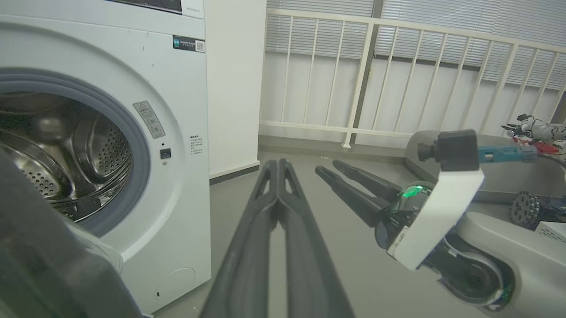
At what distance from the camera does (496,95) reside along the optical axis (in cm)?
158.6

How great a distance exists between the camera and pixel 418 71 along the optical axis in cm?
165.5

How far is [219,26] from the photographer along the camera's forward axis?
1.035 m

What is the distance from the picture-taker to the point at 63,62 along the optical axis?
1.077 feet

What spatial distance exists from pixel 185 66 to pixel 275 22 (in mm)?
1336

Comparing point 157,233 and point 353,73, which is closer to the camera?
point 157,233

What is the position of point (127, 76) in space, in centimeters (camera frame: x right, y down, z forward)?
(-28.5, -14.1, 39.5)

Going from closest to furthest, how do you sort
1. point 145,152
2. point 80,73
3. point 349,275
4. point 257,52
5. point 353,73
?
1. point 80,73
2. point 145,152
3. point 349,275
4. point 257,52
5. point 353,73

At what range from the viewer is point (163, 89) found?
1.415 ft

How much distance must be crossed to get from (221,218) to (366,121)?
1.451 meters

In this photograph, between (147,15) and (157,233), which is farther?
(157,233)

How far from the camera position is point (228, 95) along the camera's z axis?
1.178m

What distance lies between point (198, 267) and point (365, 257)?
63.2cm

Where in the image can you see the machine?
(176, 110)

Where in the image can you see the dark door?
[40,247]

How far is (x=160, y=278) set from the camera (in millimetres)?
578

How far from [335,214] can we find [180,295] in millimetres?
751

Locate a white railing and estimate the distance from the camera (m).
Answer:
(375,80), 1.739 m

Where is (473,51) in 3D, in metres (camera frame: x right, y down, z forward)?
(1.397, -0.746, 1.534)

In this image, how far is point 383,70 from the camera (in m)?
1.699
